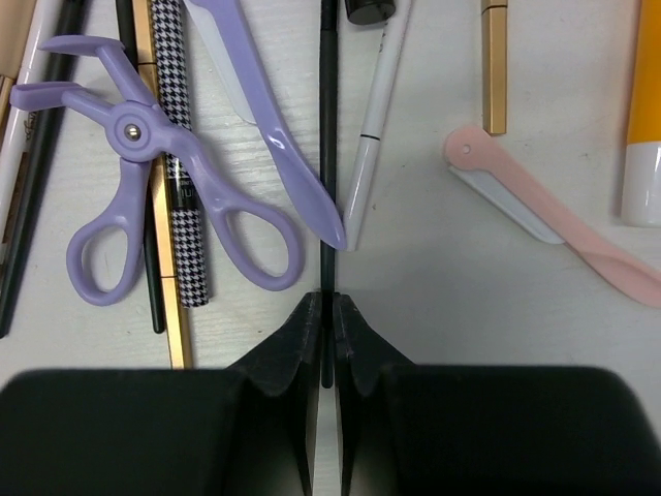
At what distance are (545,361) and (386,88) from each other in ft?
0.378

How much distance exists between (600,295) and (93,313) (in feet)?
0.621

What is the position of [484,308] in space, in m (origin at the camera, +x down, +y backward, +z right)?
(0.023, -0.148, 0.058)

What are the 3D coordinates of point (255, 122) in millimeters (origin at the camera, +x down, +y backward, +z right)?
(-43, -141, -25)

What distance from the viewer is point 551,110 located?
0.137 metres

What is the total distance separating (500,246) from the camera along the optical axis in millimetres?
145

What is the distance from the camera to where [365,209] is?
0.475 feet

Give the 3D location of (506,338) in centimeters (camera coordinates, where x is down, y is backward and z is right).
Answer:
(3.4, -15.0, 6.7)

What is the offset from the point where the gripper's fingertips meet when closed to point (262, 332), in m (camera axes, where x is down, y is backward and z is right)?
(0.012, -0.004, -0.024)

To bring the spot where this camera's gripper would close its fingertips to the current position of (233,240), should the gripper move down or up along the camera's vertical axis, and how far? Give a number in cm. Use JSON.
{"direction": "up", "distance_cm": 2.3}

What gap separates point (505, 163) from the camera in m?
0.137

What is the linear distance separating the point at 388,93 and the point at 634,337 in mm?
126

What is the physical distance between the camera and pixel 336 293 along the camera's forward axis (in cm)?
14.5

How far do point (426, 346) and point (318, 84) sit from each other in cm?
10.2

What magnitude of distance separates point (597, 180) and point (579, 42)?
46 mm

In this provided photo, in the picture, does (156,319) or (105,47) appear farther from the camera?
(156,319)

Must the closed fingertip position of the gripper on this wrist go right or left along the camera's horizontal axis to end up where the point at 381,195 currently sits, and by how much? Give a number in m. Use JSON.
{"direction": "right", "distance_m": 0.019}

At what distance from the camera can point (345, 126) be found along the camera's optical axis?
0.460 feet

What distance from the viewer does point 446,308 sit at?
14.9cm

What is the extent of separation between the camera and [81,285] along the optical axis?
0.149 metres

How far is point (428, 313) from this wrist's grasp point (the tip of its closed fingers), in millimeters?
37

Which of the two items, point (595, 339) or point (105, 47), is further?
point (595, 339)

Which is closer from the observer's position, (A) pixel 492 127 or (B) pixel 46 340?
(A) pixel 492 127

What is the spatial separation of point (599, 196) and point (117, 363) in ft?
0.619

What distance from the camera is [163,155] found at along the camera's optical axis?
13.9 centimetres
